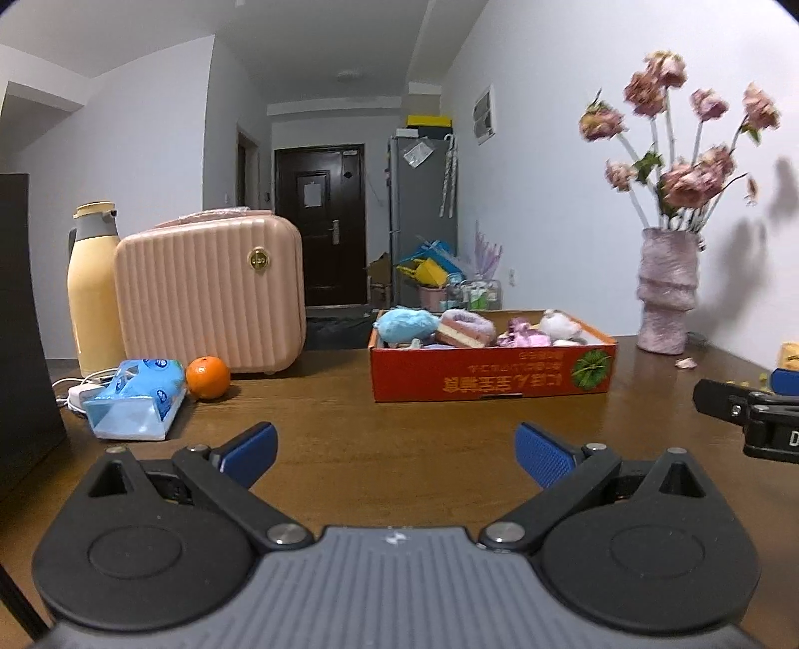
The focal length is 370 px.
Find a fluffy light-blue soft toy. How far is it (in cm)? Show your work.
Location: (398, 325)
Opposite edges: (374, 325), (437, 325)
Span in the image = 437 - 374 = 63 px
Physical span ≈ 8.6 cm
Depth = focal length * physical span / span in the image = 370 * 8.6 / 63 = 50.5 cm
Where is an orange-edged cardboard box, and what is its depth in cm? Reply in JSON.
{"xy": [403, 375], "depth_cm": 44.6}
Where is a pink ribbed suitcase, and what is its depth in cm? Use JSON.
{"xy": [212, 282], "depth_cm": 48.2}
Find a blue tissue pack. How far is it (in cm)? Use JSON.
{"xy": [143, 397], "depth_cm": 33.1}
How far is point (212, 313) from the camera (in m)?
0.49
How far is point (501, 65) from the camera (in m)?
1.69
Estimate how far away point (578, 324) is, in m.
0.56
